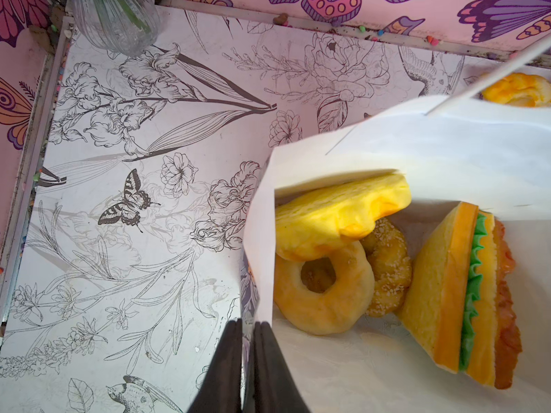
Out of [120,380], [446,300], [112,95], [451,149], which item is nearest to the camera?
[451,149]

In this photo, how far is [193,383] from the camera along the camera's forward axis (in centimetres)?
31.7

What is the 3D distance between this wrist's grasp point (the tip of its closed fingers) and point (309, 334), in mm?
137

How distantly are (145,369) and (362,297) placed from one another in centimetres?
30.9

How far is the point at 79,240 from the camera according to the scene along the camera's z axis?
30.9 centimetres

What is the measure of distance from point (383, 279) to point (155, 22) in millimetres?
437

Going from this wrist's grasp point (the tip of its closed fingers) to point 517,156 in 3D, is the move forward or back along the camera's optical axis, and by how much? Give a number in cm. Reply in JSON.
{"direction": "forward", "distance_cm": 5.6}

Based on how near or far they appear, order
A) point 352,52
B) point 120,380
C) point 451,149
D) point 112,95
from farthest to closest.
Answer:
point 352,52 → point 112,95 → point 120,380 → point 451,149

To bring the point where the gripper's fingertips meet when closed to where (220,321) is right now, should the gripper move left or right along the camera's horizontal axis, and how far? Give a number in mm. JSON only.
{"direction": "left", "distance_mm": 71}

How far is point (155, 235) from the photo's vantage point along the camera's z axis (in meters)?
0.325

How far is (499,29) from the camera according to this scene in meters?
0.392

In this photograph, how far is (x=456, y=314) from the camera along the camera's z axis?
0.670 ft

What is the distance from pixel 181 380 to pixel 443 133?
0.389 meters

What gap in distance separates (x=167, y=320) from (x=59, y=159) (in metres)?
0.274

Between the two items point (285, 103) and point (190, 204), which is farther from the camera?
point (285, 103)

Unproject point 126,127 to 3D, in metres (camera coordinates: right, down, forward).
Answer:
(-0.227, -0.112, 0.331)

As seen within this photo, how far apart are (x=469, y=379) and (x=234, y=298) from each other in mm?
251

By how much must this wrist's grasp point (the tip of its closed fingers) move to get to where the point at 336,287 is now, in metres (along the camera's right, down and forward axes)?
(0.061, 0.017, 0.115)

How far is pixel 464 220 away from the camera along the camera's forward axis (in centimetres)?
22.5

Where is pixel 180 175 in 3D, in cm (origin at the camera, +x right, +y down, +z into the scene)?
(-14.4, -4.5, 33.6)

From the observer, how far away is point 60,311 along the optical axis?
29.9 cm

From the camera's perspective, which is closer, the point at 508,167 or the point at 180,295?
the point at 508,167

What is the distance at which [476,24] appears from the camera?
38.7 cm

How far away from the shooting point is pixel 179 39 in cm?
35.3

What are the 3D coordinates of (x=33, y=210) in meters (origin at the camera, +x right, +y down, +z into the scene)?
(-0.353, 0.006, 0.303)

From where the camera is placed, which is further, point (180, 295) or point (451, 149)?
point (180, 295)

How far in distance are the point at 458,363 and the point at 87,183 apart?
45.8 centimetres
